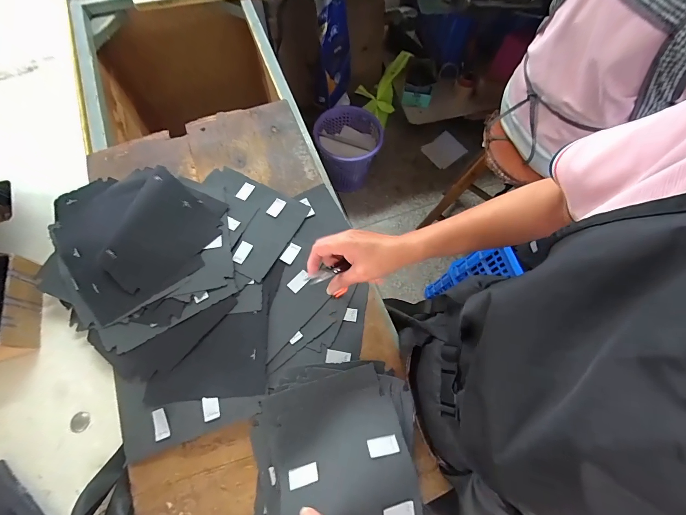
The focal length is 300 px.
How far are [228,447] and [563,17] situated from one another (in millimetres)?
942

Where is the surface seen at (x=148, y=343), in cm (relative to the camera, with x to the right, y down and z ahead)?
(-28.4, 12.5, 44.5)

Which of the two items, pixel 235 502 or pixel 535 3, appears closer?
pixel 235 502

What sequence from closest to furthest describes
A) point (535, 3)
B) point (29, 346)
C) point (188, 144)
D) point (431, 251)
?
1. point (431, 251)
2. point (29, 346)
3. point (188, 144)
4. point (535, 3)

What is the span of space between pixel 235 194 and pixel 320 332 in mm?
296

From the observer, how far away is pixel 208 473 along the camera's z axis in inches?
15.81

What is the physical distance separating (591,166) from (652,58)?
1.410ft

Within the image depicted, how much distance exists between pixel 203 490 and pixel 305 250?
1.173 feet

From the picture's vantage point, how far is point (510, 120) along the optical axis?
781mm

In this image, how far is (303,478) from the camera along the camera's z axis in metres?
0.375

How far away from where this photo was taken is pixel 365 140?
1.431 metres

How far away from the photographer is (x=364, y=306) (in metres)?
0.490

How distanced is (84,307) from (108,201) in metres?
0.184

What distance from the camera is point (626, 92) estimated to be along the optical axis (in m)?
0.536

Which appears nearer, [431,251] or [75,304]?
[431,251]

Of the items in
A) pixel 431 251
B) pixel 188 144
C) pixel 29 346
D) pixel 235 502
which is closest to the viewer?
pixel 431 251

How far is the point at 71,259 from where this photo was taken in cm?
46.4

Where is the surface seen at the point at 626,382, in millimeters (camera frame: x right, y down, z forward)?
(138, 61, 148)

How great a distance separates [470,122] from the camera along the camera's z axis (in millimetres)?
1431

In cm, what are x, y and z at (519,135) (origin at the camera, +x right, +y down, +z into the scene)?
(45.6, -31.5, 78.4)

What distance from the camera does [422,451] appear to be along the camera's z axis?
0.417 m

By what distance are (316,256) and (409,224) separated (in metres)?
1.142
